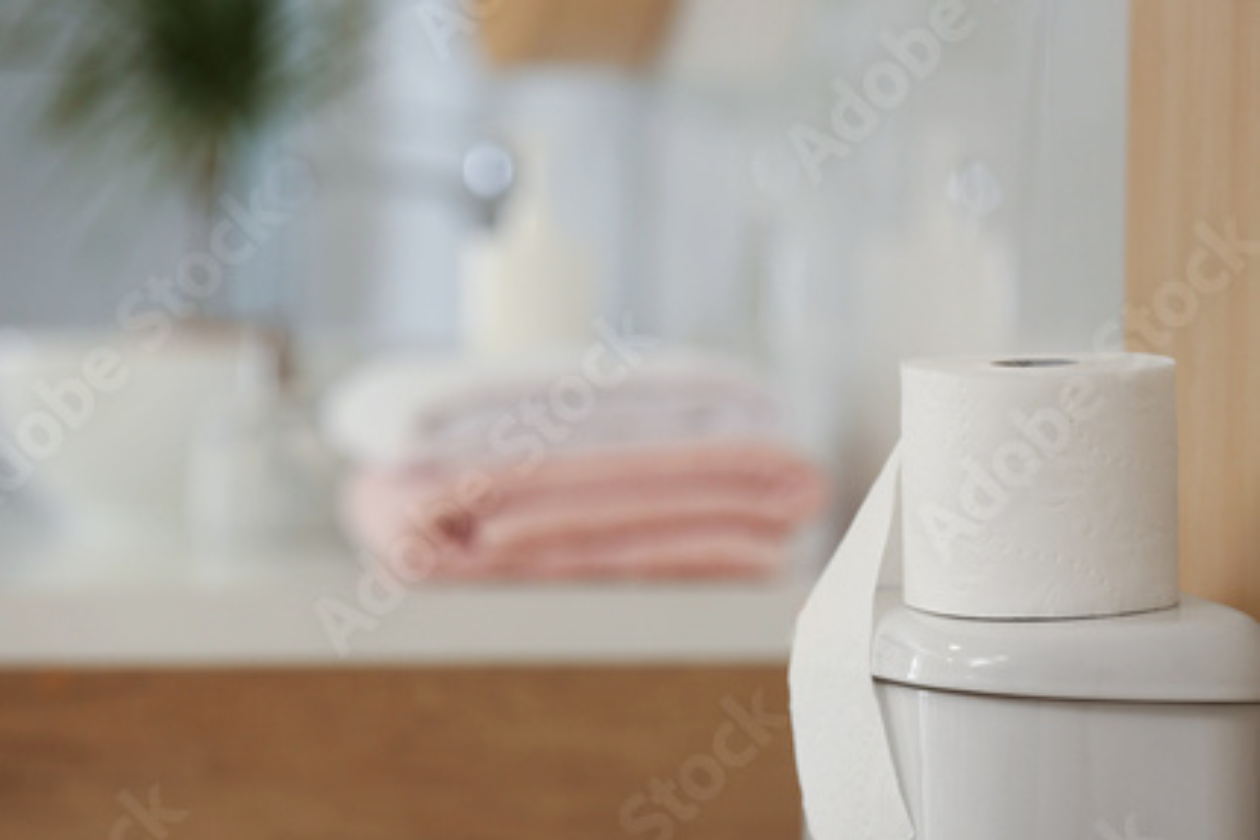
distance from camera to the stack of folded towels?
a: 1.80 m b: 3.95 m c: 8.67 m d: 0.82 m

a

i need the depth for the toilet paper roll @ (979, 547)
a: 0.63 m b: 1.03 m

b

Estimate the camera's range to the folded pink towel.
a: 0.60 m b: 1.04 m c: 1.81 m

c

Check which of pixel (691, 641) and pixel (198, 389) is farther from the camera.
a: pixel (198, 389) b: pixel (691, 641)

a

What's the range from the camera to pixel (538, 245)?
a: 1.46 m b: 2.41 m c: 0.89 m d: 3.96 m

b

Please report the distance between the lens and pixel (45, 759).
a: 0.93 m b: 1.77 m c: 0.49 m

b

